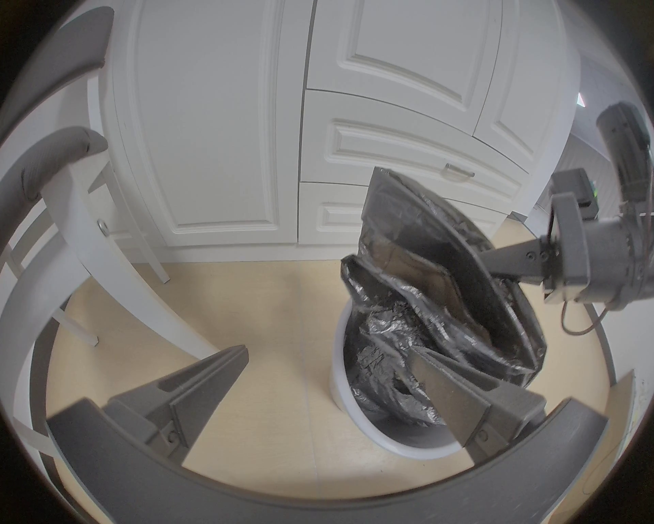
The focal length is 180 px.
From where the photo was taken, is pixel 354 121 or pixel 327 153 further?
pixel 327 153

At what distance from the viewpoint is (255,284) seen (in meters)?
0.48

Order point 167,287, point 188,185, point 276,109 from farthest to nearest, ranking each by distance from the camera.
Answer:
point 167,287, point 188,185, point 276,109

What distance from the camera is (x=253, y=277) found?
1.615ft

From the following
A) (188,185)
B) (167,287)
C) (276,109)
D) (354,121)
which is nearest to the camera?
(276,109)

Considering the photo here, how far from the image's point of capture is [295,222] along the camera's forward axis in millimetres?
438

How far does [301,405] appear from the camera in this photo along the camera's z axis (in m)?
0.29

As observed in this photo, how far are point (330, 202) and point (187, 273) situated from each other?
483mm

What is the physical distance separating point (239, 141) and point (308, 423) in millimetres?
557

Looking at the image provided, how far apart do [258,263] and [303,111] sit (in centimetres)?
42.2

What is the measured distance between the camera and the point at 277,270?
1.713ft

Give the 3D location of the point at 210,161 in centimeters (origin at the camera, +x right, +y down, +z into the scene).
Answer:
(-23.5, -20.3, 28.8)

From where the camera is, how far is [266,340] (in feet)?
1.24

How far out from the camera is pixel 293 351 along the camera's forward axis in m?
0.37

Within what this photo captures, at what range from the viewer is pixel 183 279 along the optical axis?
1.472 feet

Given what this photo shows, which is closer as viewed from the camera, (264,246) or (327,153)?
(327,153)

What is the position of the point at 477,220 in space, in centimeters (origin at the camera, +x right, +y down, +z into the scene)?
(53.8, -14.7, 50.4)

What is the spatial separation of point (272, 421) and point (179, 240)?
1.661 ft

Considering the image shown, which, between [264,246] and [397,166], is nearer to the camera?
[397,166]

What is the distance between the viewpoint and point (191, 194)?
329 millimetres

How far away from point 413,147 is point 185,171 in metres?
0.49

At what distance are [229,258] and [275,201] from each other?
251 millimetres

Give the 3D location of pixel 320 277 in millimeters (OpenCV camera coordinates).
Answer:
(-19, 46, 523)
